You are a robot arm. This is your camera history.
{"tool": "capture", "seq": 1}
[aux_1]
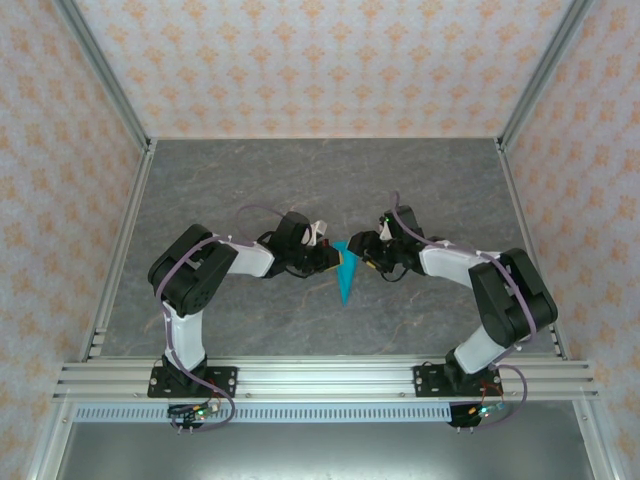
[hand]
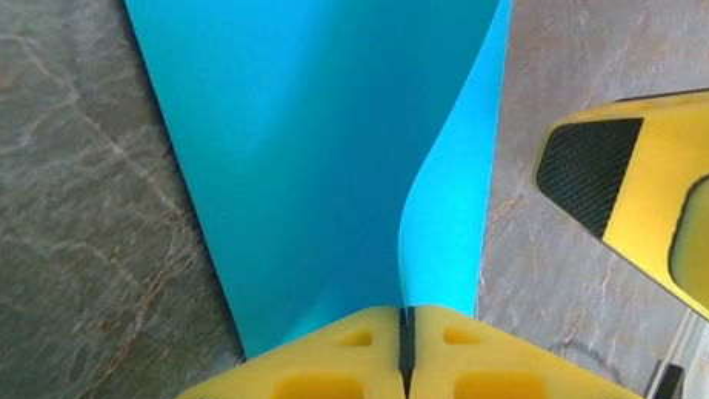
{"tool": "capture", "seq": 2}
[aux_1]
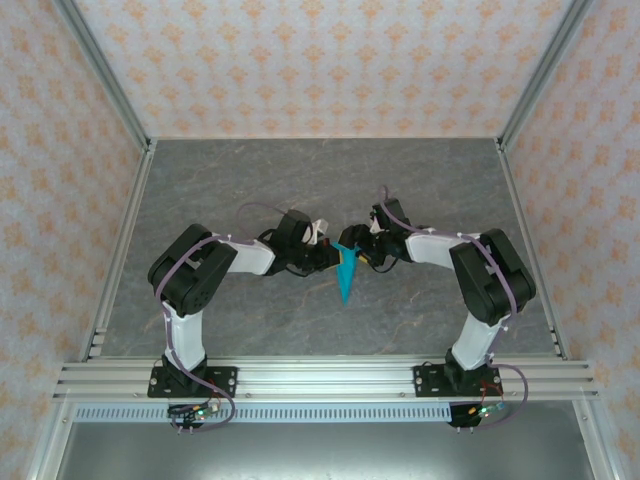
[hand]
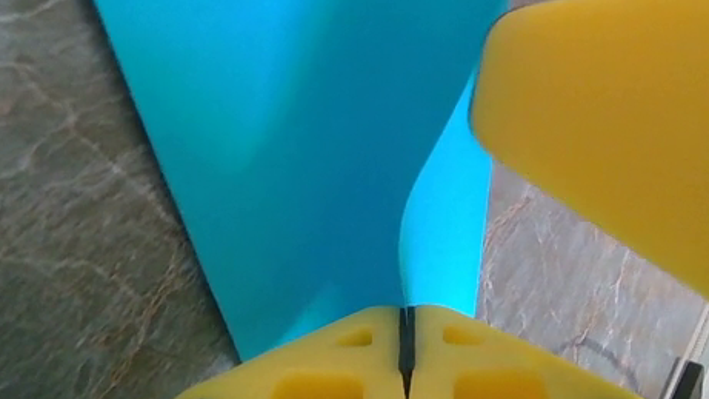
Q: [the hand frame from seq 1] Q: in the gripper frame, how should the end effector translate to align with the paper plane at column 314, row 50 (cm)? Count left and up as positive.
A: [1, 4]
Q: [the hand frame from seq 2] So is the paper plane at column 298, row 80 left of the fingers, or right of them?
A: left
